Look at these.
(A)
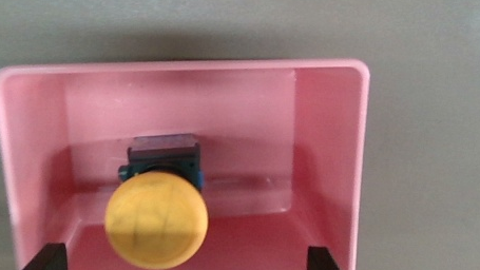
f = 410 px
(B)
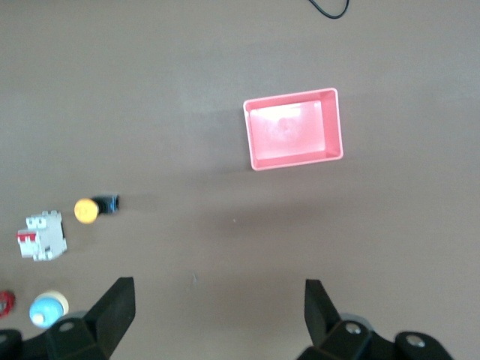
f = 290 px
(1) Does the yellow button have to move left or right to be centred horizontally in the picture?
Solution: right
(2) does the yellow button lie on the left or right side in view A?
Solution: left
